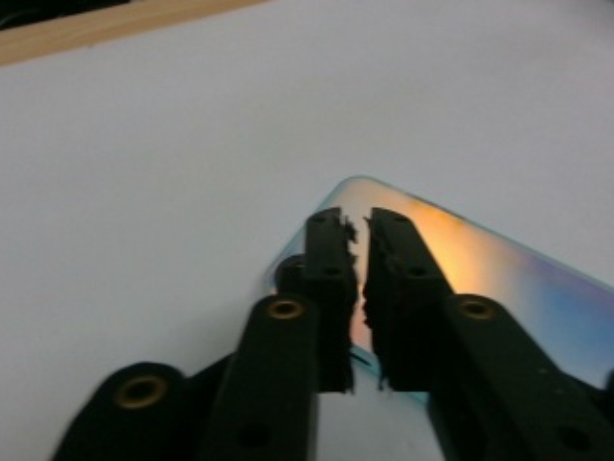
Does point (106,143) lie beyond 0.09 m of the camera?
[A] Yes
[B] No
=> A
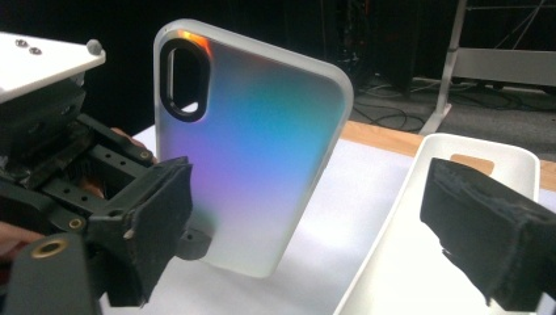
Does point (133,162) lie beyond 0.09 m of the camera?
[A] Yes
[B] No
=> A
